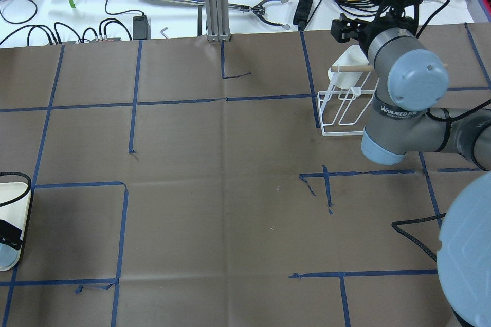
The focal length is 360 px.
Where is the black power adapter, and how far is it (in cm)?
(141, 27), 120.6 cm
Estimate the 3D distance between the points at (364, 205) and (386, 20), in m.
0.400
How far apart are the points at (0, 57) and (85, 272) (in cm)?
75.1
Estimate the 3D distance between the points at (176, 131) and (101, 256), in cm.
36.7
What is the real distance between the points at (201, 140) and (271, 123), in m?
0.189
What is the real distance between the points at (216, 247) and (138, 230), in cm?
19.0
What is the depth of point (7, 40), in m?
1.223
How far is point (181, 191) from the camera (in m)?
0.874
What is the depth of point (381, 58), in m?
0.563
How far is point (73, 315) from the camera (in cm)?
76.9
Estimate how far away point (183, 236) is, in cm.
83.1
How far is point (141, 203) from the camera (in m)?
0.869
